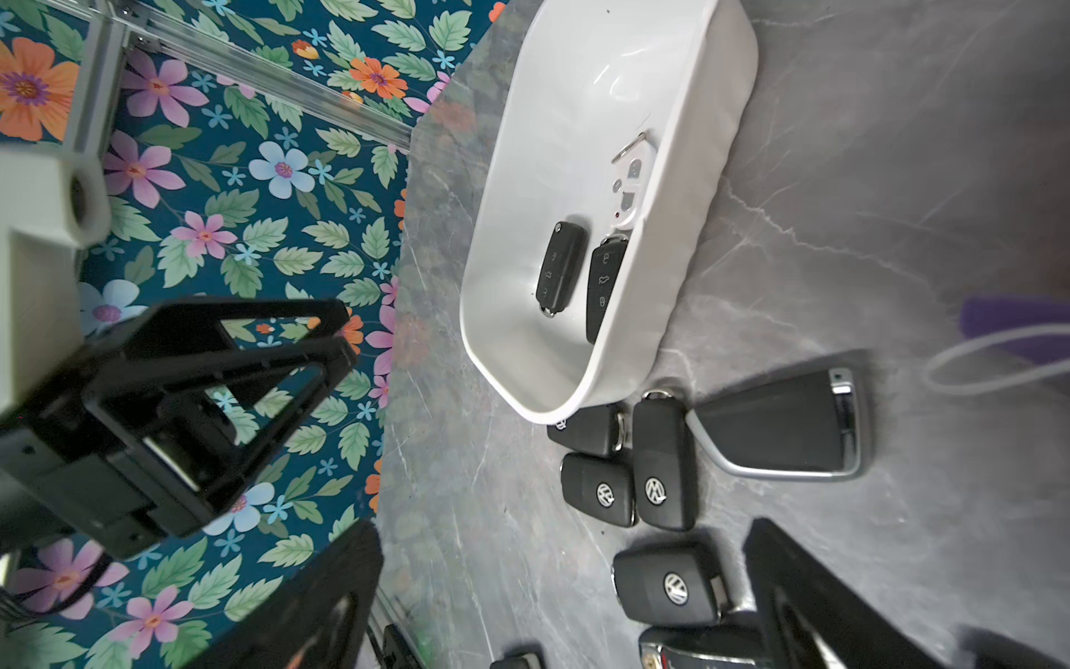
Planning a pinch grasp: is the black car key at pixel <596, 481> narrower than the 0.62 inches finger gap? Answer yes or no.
no
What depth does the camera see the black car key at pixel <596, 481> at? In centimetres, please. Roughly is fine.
23 centimetres
